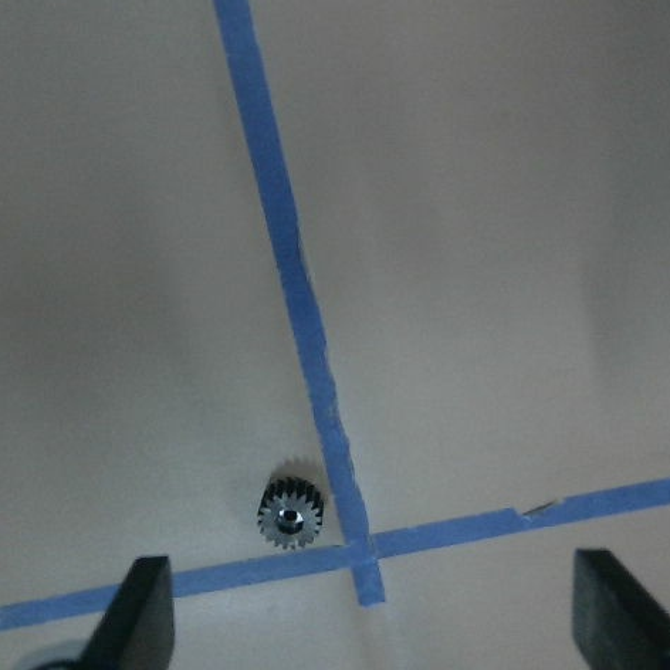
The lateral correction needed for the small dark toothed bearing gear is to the left.
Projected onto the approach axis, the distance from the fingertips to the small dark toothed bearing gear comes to 2.5 inches.
